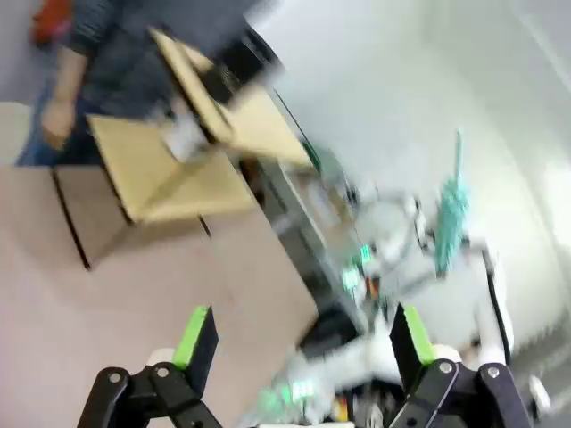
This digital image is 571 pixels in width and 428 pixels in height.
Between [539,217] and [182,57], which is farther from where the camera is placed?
[539,217]

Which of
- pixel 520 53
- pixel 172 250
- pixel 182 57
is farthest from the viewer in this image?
pixel 520 53

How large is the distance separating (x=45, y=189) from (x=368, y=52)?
3716 millimetres

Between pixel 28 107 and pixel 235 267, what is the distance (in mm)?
1724

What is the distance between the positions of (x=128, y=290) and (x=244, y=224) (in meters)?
0.561

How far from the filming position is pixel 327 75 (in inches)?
138.14

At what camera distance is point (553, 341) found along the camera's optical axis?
8.969ft

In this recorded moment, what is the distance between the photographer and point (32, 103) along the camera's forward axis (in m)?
1.415

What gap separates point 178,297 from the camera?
0.656 m

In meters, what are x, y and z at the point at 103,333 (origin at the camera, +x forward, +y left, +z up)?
(0.455, 0.313, -0.170)

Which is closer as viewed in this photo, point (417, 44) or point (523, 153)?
point (523, 153)

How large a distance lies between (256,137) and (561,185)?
294.6 centimetres

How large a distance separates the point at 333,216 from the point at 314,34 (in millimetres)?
1776

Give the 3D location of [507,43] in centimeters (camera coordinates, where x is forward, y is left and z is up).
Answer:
(176.4, -163.7, 142.5)

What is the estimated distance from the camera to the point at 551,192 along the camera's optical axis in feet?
7.750

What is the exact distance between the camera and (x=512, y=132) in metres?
2.631

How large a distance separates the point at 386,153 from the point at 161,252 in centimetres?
344.2

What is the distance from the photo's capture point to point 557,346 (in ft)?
8.649

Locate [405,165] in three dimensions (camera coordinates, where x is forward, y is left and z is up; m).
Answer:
(3.584, -1.339, 0.769)

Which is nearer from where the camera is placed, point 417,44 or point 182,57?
point 182,57

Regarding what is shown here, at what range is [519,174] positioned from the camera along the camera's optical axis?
297.1cm

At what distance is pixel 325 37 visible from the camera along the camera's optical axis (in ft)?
9.065

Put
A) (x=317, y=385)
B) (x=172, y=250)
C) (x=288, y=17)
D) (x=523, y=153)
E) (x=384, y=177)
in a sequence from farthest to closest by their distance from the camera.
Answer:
(x=384, y=177) > (x=523, y=153) > (x=288, y=17) > (x=317, y=385) > (x=172, y=250)
